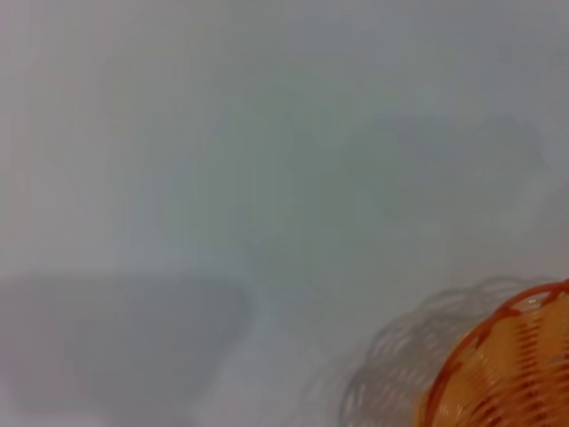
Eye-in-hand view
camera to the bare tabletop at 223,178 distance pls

9.8 inches

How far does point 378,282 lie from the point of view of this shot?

9.7 inches

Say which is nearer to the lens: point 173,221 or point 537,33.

point 173,221

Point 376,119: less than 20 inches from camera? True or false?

true

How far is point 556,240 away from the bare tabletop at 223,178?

6.7 inches

